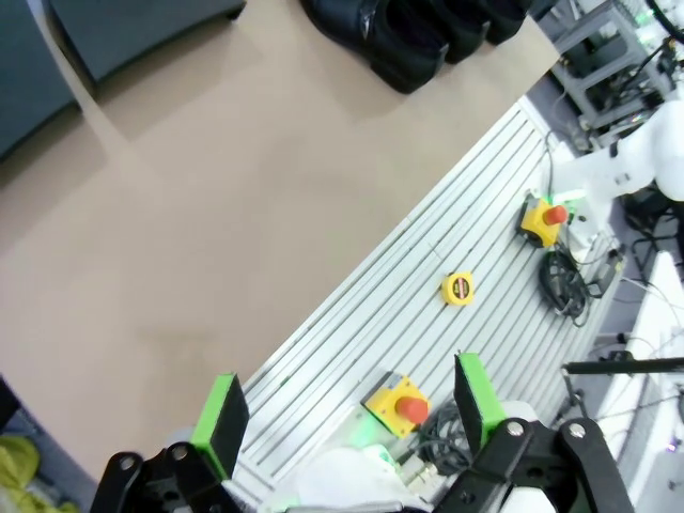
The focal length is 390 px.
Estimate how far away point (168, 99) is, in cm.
41.4
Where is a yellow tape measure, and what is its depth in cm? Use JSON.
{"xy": [460, 289], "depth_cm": 67.2}
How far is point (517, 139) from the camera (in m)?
0.818
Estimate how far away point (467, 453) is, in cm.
61.5
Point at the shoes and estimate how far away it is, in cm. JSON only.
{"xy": [429, 32], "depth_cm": 48.6}
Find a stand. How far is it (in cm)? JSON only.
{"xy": [108, 32], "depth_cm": 32.4}
